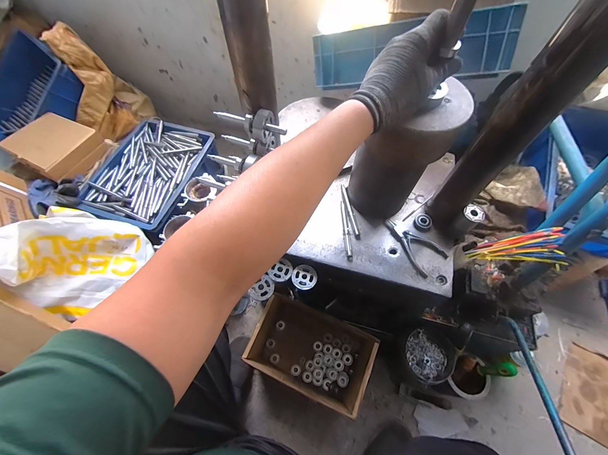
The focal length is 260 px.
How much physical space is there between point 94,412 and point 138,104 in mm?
1279

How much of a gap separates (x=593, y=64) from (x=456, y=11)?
0.516 feet

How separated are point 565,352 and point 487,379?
414mm

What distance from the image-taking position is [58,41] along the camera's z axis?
85.6 centimetres

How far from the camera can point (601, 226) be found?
1.274 feet

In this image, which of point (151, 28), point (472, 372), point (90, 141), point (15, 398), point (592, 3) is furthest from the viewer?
point (151, 28)

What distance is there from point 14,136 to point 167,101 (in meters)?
0.56

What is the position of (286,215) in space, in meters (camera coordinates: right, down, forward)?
(-0.017, -0.011, 0.250)

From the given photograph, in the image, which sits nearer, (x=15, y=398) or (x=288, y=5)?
(x=15, y=398)

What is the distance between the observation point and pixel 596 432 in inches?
29.76

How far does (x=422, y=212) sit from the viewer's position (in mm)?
575

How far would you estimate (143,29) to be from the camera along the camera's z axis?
1011mm

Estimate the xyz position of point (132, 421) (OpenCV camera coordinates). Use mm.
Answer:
(-116, 132, 177)

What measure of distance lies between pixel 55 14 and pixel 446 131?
1.49 metres

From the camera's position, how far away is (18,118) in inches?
41.28

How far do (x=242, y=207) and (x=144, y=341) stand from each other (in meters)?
0.12

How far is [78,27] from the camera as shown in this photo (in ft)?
3.37

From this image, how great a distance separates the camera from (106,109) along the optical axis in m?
0.98

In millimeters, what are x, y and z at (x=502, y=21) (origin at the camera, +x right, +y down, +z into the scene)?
(384, -399, 504)

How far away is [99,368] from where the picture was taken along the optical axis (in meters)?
0.17

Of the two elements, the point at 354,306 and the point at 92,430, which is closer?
the point at 92,430

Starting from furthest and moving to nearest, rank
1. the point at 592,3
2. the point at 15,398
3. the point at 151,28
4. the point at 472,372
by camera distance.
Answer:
the point at 151,28 > the point at 472,372 > the point at 592,3 > the point at 15,398

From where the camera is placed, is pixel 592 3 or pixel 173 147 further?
pixel 173 147
